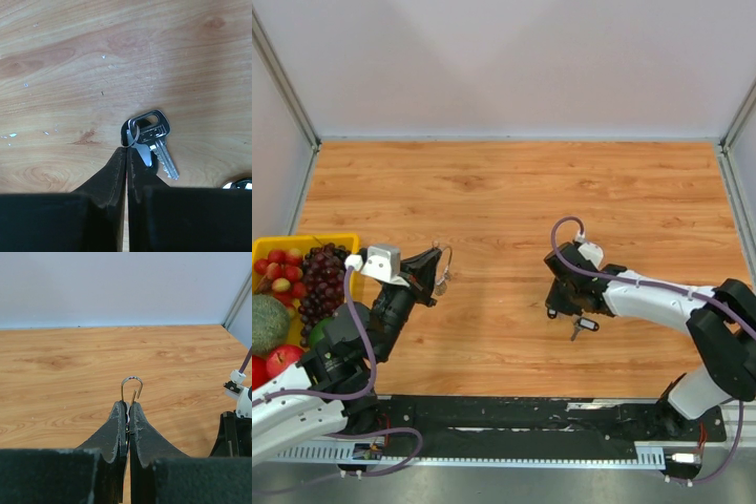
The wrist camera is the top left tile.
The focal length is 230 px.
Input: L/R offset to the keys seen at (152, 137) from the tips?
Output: 2.2 centimetres to the right
